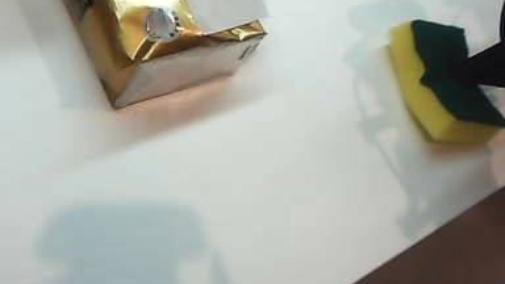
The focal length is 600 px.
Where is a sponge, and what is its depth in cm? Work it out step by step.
Location: (454, 111)
Edge pixels: (413, 21), (470, 142)
Size in the image = sqrt((470 - 413)**2 + (142 - 21)**2) = 134 px
Actual size ~ 11.0 cm
Distance = focal length * actual size / size in the image = 600 * 11.0 / 134 = 49.3 cm
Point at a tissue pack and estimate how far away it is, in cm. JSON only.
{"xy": [145, 40], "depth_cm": 34.8}
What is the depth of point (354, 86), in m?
0.476
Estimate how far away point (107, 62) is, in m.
0.365
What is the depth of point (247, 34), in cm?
38.7
